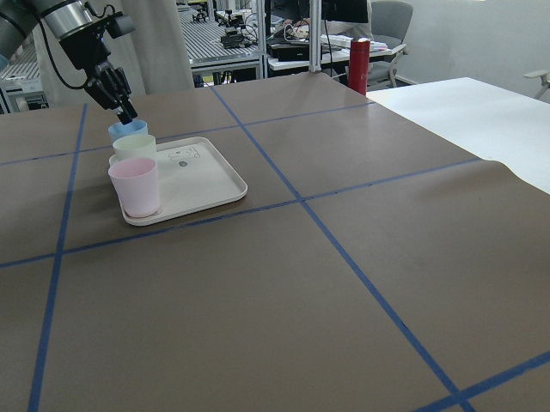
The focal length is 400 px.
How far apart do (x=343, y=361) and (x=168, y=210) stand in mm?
403

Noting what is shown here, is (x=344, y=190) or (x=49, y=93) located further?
(x=49, y=93)

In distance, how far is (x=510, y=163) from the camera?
3.297 feet

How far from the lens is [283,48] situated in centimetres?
205.0

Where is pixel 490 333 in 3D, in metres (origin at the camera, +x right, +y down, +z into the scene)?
(0.241, 0.145, 0.446)

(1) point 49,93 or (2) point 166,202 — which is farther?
(1) point 49,93

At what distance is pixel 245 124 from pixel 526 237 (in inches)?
26.91

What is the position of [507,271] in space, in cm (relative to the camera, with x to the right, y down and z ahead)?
(30.8, 8.9, 52.8)

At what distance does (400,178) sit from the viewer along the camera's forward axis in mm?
754

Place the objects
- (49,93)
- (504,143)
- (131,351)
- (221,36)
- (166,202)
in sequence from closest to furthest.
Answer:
(131,351), (166,202), (504,143), (49,93), (221,36)

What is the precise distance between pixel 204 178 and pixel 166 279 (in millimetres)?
286

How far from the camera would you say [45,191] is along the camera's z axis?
0.771 meters

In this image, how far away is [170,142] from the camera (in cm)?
92.4

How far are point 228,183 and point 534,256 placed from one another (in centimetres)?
51.1

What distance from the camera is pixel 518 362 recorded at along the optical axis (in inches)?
16.27

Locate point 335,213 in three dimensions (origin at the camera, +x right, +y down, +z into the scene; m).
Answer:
(0.100, 0.014, 0.665)

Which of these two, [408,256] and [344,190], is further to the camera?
[344,190]

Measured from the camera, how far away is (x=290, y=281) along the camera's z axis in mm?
532

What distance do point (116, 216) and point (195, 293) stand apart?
253 mm

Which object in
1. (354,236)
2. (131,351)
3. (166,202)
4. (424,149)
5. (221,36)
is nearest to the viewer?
(131,351)

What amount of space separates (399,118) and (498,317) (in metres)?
0.660

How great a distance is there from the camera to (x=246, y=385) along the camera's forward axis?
0.405 metres

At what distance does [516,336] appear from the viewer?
0.440 m
